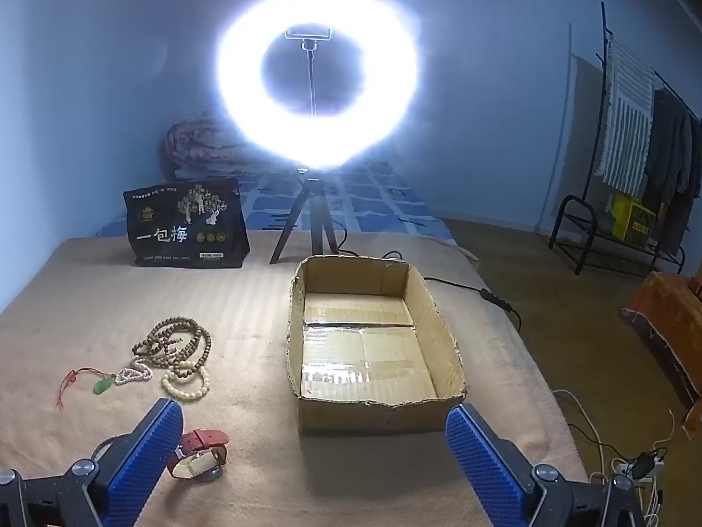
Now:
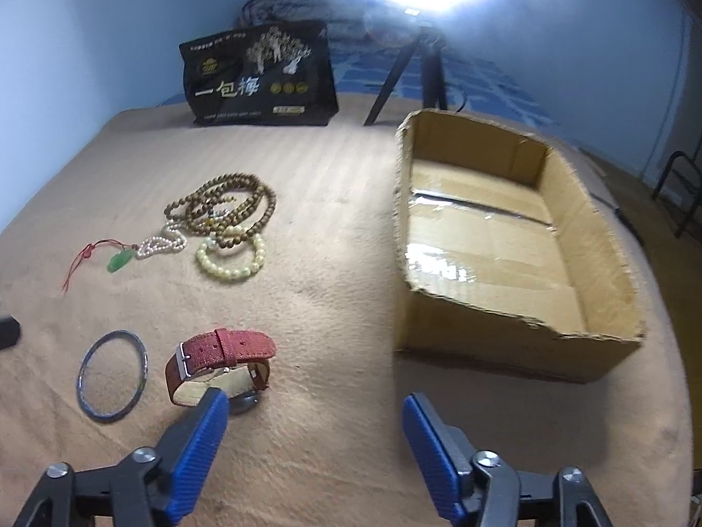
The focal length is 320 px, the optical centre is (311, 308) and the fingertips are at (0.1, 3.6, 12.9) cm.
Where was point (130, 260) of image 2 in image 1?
[111, 386]
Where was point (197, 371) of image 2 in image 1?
[188, 453]
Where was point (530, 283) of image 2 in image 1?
[391, 374]
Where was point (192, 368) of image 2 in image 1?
[185, 451]
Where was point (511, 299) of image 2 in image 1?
[376, 388]
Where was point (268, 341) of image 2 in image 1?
[224, 434]
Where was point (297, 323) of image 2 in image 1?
[237, 424]
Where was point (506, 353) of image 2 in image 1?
[366, 423]
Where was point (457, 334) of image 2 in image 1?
[330, 417]
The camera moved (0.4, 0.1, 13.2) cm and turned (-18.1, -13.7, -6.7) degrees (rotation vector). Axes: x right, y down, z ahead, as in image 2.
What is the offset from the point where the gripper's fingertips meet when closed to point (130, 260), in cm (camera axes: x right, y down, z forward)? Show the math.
In image 1: (111, 386)
Lens distortion: too large to triangulate
Depth ≈ 26.5 cm
Right of the camera ≈ -17.2 cm
Down from the camera ≈ -4.5 cm
Offset = (right, down, depth) − fingertips = (-17.2, -4.5, 26.5) − (0.1, 3.6, 12.9) = (-17.3, -8.1, 13.6) cm
Would the fingertips close on that exact spot? no
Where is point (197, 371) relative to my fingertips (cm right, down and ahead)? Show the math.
In image 1: (188, 453)
Lens distortion: too large to triangulate
Depth ≈ 14.1 cm
Right of the camera ≈ -5.3 cm
Down from the camera ≈ 3.0 cm
Offset = (right, down, depth) − fingertips = (-5.3, 3.0, 14.1) − (0.1, 3.6, 12.9) = (-5.4, -0.6, 1.2) cm
Would the fingertips close on that exact spot? no
